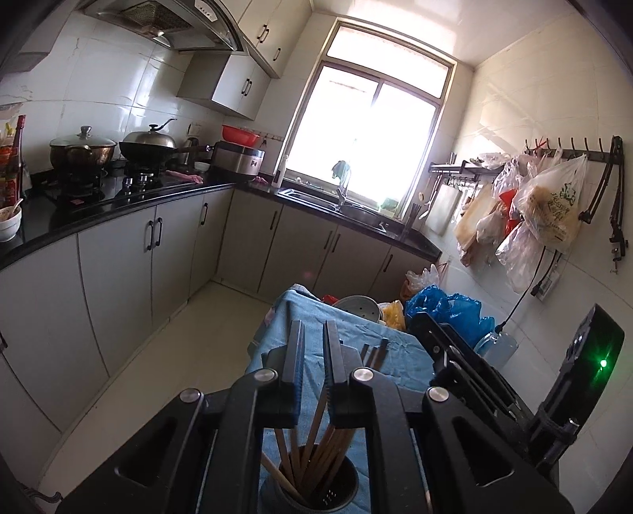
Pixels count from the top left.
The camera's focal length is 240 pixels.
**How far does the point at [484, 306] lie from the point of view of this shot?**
34.7in

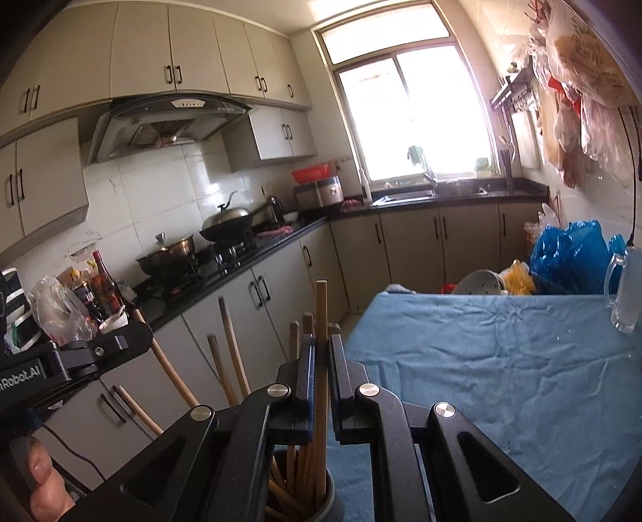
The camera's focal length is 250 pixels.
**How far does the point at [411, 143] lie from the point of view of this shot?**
65.1in

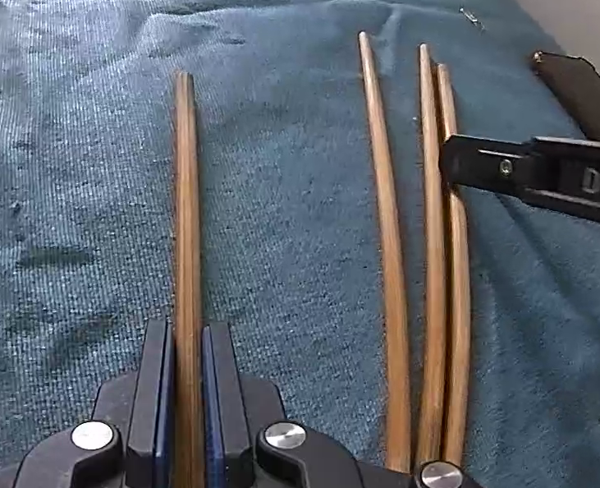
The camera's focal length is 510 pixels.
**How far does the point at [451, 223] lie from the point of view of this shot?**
7.4in

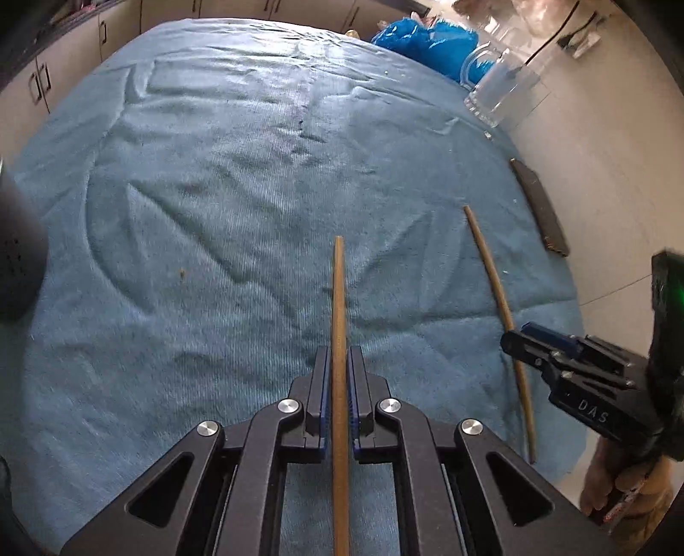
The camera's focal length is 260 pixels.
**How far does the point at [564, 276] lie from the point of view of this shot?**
10.4in

